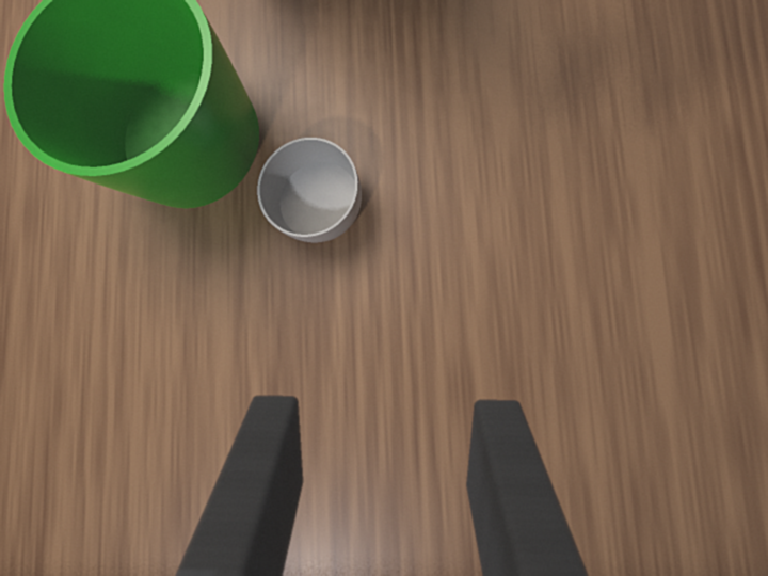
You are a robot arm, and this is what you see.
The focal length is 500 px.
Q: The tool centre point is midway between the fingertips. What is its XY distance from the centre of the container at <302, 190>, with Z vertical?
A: Approx. 137 millimetres.
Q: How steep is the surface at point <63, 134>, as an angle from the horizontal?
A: Approx. 84 degrees.
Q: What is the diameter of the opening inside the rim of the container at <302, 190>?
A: Approx. 58 millimetres.
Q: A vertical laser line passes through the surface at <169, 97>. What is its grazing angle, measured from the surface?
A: Approx. 90 degrees.
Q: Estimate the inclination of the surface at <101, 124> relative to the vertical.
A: Approx. 7 degrees.
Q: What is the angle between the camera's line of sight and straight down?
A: Approx. 11 degrees.
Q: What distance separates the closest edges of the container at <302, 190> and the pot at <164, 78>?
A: Approx. 20 millimetres.
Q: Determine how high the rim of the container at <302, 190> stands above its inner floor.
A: Approx. 27 millimetres.
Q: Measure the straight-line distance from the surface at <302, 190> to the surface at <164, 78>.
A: Approx. 128 millimetres.
